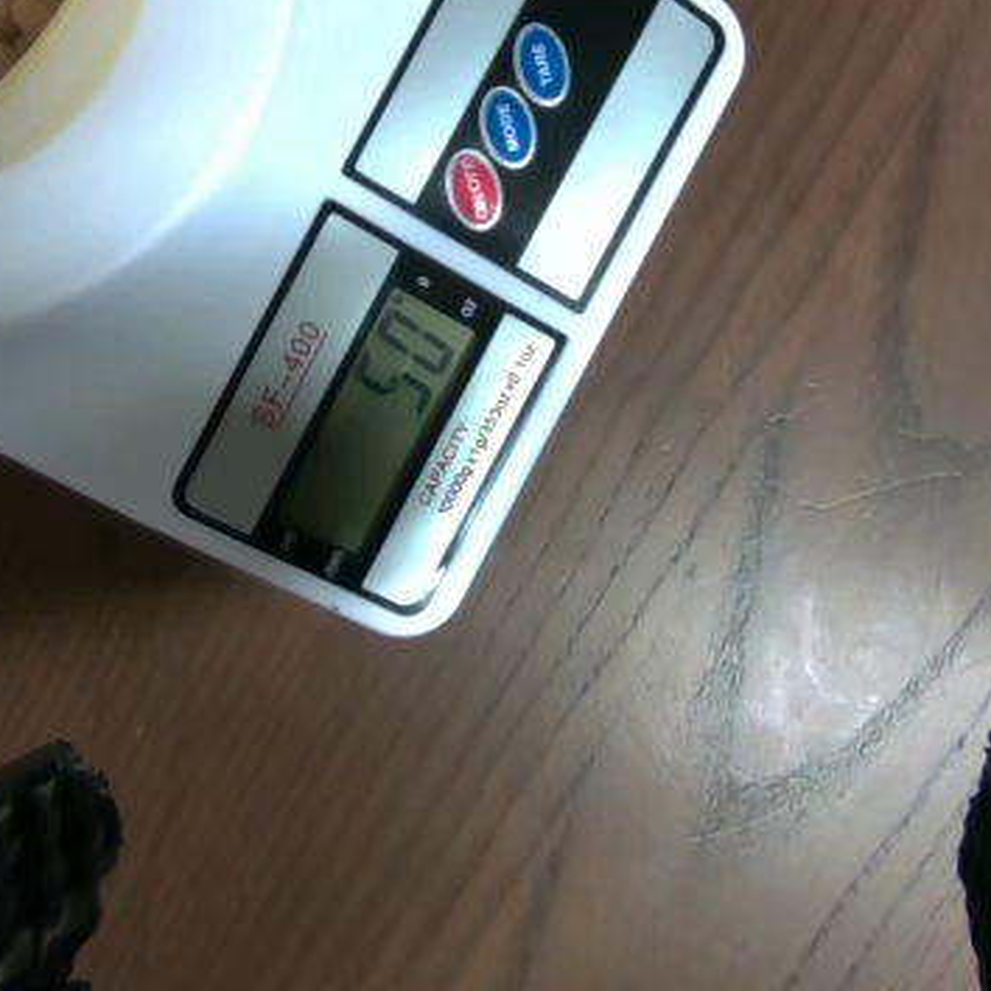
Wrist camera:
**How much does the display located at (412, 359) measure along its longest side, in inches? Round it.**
2 inches or so.

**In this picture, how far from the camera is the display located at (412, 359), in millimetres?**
The display located at (412, 359) sits about 185 millimetres away.

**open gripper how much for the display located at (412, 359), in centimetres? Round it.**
Looks like 2 centimetres.

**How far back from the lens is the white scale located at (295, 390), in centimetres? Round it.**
18 centimetres or so.

